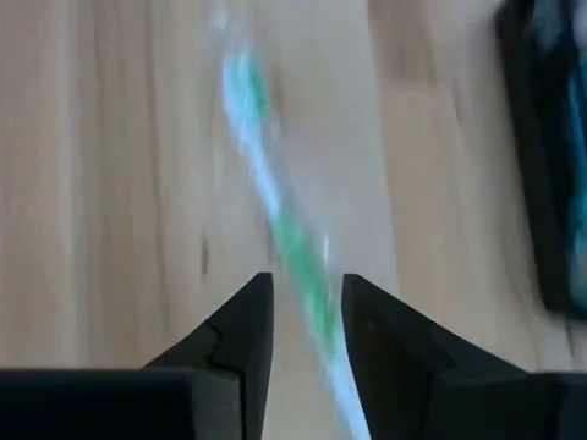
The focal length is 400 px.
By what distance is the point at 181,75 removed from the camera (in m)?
0.160

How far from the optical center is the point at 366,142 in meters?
0.174

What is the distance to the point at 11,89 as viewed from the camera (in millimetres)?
146

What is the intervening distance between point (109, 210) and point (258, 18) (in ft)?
0.335

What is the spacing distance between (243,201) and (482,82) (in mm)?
125

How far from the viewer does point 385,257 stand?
0.170 metres

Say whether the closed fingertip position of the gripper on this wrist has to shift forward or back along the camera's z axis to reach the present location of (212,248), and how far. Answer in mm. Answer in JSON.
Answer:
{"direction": "forward", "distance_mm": 46}

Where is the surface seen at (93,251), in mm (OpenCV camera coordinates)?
(-76, 12, 146)

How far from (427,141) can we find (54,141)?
0.155 metres

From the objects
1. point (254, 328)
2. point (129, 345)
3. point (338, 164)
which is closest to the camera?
point (254, 328)

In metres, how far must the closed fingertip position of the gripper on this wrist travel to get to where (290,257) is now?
0.053

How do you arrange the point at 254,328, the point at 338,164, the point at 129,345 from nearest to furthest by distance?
the point at 254,328 → the point at 129,345 → the point at 338,164

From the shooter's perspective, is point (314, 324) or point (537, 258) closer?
point (314, 324)

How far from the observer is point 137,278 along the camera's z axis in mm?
149

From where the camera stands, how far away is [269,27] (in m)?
0.170

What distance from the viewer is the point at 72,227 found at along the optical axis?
14.6 centimetres

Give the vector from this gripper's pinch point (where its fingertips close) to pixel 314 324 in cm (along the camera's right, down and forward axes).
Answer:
(0.4, 2.3, 5.2)

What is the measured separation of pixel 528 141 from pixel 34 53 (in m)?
0.213

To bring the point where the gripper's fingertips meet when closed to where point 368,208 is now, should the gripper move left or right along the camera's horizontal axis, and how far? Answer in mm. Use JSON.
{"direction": "right", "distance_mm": 27}

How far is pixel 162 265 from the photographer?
0.496 feet

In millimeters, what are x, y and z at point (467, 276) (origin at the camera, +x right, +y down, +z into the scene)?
(76, 25, 177)

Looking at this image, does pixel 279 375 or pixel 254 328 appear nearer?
pixel 254 328

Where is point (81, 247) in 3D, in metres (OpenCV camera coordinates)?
(-0.081, 0.010, 0.146)

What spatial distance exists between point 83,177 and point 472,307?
170mm

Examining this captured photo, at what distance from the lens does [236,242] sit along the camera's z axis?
0.158 meters

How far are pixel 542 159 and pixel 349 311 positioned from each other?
13.7 cm
